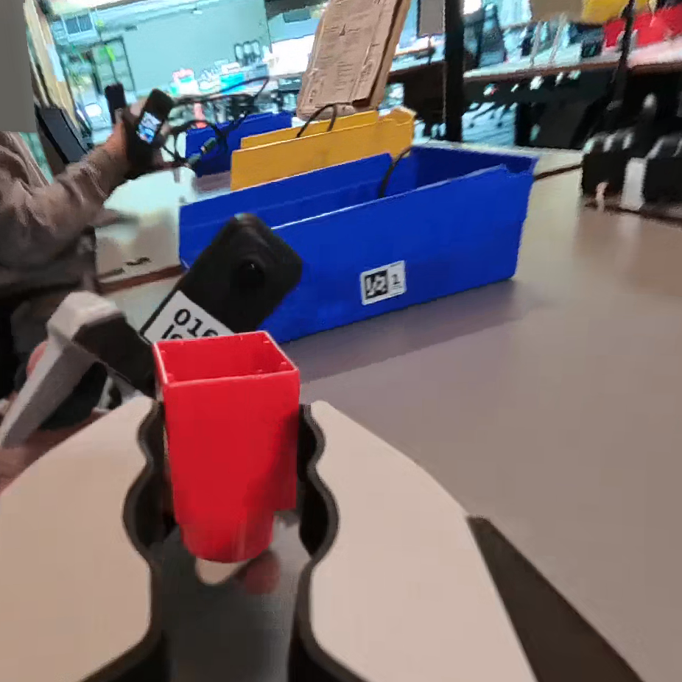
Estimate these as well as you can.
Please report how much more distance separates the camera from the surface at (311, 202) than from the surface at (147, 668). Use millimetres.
641 mm farther.
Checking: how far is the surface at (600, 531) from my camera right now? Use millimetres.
287 mm or so.
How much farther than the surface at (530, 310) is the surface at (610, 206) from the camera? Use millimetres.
241 mm behind.
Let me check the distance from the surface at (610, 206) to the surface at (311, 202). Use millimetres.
Around 340 mm.
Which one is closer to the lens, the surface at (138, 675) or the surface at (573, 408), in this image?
That would be the surface at (138, 675).
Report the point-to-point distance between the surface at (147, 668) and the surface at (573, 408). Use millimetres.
approx 361 mm
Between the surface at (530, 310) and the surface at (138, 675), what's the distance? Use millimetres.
Somewhere around 505 mm.
